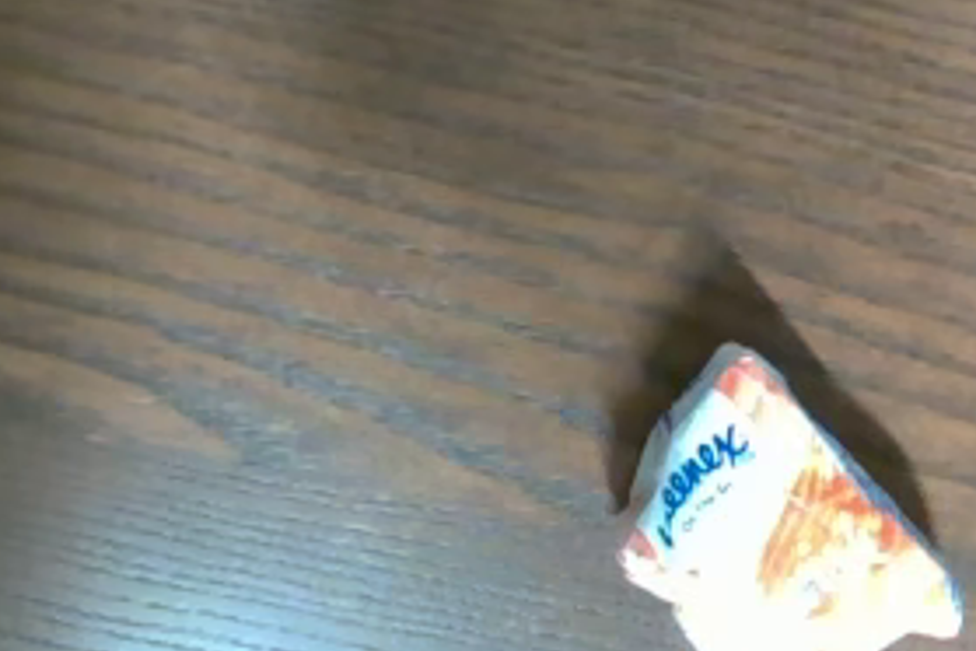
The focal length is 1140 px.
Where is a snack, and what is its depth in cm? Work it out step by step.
Position in the image: (781, 551)
Opposite edges: (680, 625), (861, 471)
Apparent size = √((861 - 680)² + (625 - 471)²) = 238 px
Real size ≈ 4.7 cm
Depth = focal length × real size / apparent size = 1140 × 4.7 / 238 = 22.5 cm
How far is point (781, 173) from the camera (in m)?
0.26
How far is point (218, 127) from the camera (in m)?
0.26
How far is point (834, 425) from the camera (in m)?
0.26
